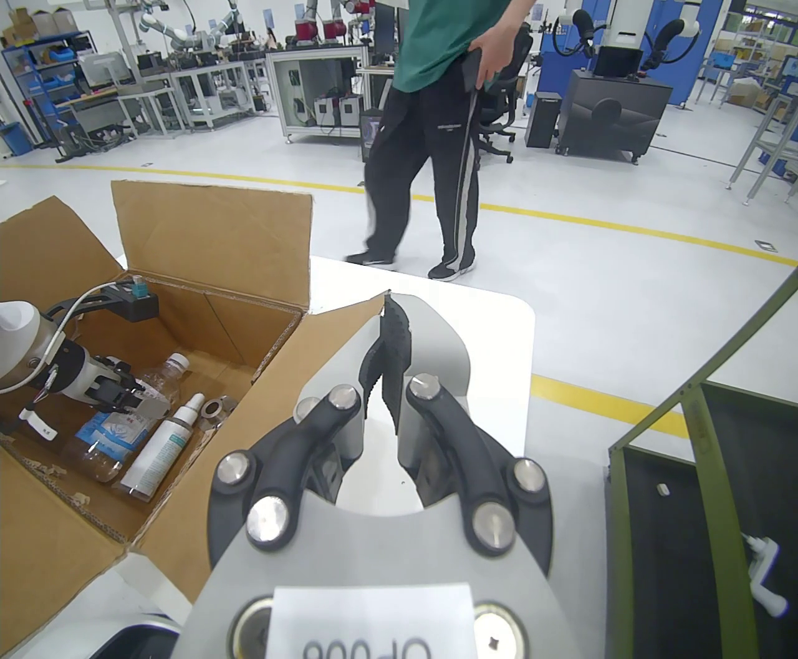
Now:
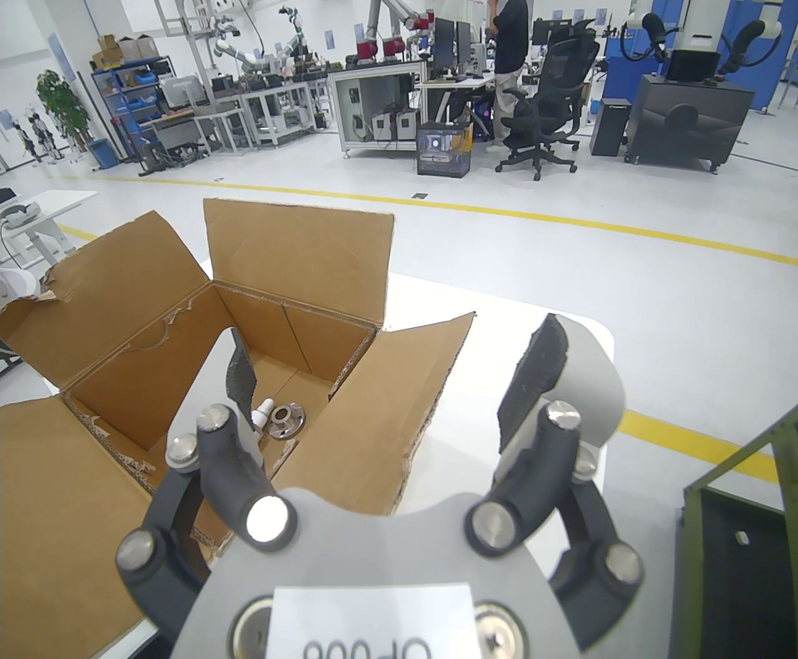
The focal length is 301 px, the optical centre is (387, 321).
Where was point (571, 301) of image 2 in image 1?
[504, 282]
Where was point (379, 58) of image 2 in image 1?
[319, 41]
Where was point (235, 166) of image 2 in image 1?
[165, 150]
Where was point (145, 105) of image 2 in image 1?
[62, 84]
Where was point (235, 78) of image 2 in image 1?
[164, 56]
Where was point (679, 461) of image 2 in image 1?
[603, 423]
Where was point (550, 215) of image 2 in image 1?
[490, 204]
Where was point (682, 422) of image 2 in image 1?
[607, 389]
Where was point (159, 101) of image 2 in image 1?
[78, 79]
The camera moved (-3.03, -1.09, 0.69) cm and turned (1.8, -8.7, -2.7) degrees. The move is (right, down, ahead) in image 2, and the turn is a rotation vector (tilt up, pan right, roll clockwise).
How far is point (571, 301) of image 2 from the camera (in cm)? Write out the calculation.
In image 1: (504, 282)
Lens distortion: small
Corrected for the turn = (504, 282) rotated by (-1.8, 8.7, 2.7) degrees = (562, 296)
Shift in x = 562 − 571 = -9 px, too small to triangulate
Estimated depth ≈ 138.4 cm
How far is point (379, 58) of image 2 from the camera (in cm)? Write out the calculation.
In image 1: (319, 41)
Lens distortion: too large to triangulate
Estimated depth ≈ 326.3 cm
